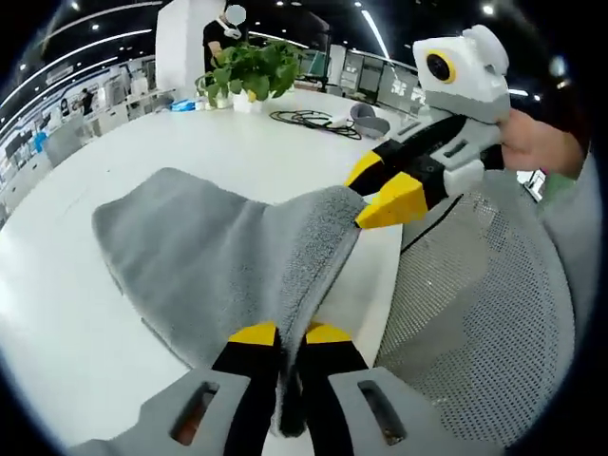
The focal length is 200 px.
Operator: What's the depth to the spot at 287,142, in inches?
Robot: Roughly 17.7 in.
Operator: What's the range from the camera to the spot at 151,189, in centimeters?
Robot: Roughly 25.4 cm.
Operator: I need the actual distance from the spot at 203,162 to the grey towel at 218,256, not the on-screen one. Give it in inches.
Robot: Roughly 9.6 in.
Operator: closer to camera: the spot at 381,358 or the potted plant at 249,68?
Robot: The spot at 381,358.
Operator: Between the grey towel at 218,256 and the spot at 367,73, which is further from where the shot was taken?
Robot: The spot at 367,73.
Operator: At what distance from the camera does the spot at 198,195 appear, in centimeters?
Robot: Roughly 24.7 cm.
